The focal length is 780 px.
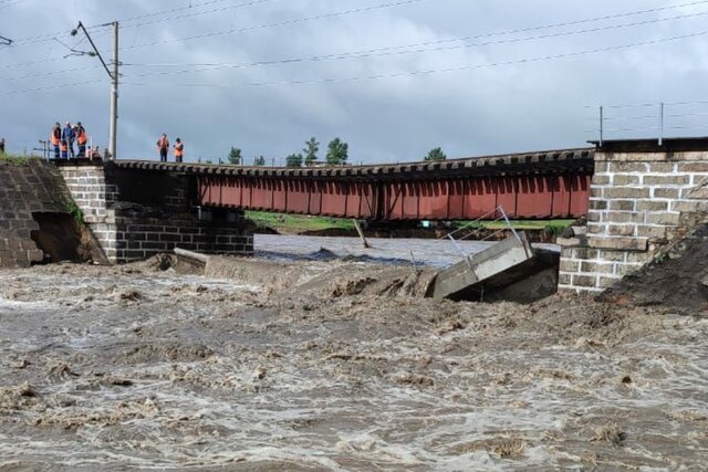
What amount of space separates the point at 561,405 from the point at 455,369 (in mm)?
2362

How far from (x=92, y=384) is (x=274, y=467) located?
4.06 m

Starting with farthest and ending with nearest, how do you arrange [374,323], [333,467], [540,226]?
[540,226]
[374,323]
[333,467]

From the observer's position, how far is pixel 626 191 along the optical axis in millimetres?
16078

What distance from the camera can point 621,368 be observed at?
38.2ft

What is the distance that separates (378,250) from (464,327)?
3046 cm

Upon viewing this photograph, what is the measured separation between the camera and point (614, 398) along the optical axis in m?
9.79

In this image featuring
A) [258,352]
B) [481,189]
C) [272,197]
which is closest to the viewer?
[258,352]

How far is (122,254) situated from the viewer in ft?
99.2

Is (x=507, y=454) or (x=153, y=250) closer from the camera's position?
(x=507, y=454)

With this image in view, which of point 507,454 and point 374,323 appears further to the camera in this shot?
point 374,323

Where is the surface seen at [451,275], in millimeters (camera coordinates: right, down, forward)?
(2269, 923, 18000)

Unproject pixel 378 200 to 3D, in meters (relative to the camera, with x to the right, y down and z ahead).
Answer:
(0.84, -1.20, 26.23)

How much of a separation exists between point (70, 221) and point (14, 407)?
23.4 meters

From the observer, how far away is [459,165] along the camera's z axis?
2170 centimetres

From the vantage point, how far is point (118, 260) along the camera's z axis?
3027 cm

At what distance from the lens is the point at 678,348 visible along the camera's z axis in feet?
42.8

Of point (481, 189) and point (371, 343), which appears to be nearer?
point (371, 343)

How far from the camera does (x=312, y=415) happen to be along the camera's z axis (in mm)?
8820

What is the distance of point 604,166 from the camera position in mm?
16359

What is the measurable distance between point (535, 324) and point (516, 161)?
599 cm

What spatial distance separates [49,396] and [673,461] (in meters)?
6.93

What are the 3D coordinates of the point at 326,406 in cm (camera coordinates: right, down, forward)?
(-32, 202, 923)
